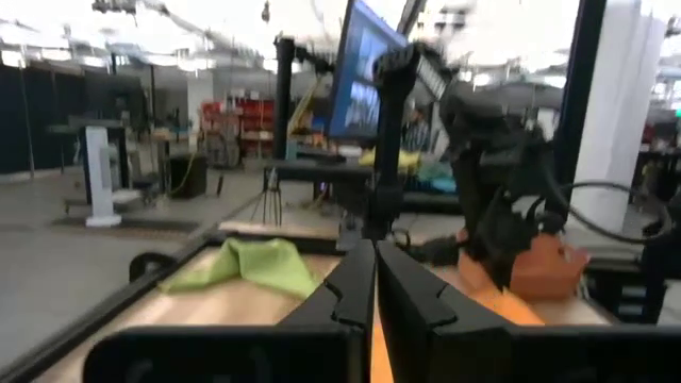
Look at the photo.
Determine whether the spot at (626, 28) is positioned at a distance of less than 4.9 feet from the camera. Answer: no
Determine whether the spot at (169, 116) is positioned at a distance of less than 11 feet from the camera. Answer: no
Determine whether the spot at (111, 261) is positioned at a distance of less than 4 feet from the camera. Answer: no
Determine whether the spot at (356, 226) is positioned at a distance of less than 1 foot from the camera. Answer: no
